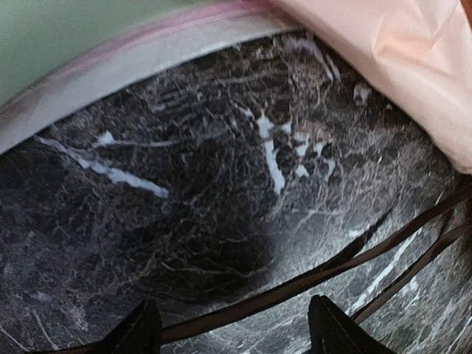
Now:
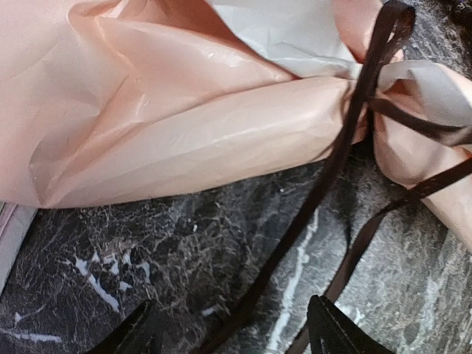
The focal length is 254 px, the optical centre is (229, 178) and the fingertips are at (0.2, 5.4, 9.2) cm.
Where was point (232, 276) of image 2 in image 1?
[382, 214]
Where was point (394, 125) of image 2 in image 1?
out of view
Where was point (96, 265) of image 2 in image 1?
[284, 135]
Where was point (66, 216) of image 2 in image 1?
[272, 70]
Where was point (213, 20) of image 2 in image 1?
out of view
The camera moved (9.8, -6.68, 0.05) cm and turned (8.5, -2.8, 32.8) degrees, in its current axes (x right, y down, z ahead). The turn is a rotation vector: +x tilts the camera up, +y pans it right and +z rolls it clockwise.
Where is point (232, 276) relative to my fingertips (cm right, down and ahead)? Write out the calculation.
Same point in image 1: (382, 214)
Lens distortion: too large to triangulate
Depth by eye: about 12.6 cm
Right of the camera: about 0.1 cm
Down from the camera: about 5.2 cm
From the fingertips = (right, down, depth) - fingertips = (0.1, 5.2, 12.6) - (0.2, 5.4, 9.2) = (-0.1, -0.2, 3.4) cm
Between the fingers? no
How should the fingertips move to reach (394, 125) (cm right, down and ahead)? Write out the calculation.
Same point in image 1: out of view, so can't triangulate
Depth by eye: about 8.2 cm
Right of the camera: about 6.4 cm
Down from the camera: about -2.1 cm
From the fingertips = (right, down, depth) - fingertips = (6.4, -2.1, 8.2) - (0.2, 5.4, 9.2) = (6.2, -7.5, -1.0) cm
Between the fingers? no
